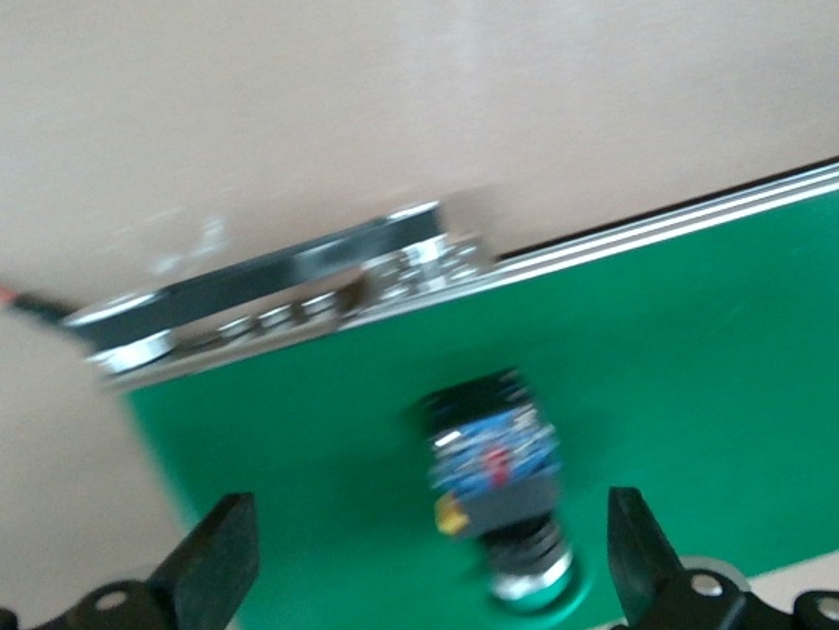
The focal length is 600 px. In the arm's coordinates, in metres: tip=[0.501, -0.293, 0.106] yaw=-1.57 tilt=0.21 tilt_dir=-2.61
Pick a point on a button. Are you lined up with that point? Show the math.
Button: pixel (495, 475)
Going straight down, the gripper lands at: (431, 443)
Error right in the image ≈ 0.021 m
Error up in the image ≈ -0.012 m
Image right, in the arm's axes = (cos(yaw), sin(yaw)) = (cos(-1.57), sin(-1.57)) = (0.001, -1.000)
Image up, in the arm's axes = (-sin(yaw), cos(yaw)) = (1.000, 0.001)
Move = error right * image right + error up * image up = 0.021 * (0.001, -1.000) + (-0.012) * (1.000, 0.001) = (-0.012, -0.021) m
New position = tip + move = (0.501, -0.293) + (-0.012, -0.021) = (0.489, -0.314) m
Length of the move = sqrt((-0.012)^2 + (-0.021)^2) = 0.024 m
Lined up (within 0.02 m)? 0.024 >= 0.02, so no
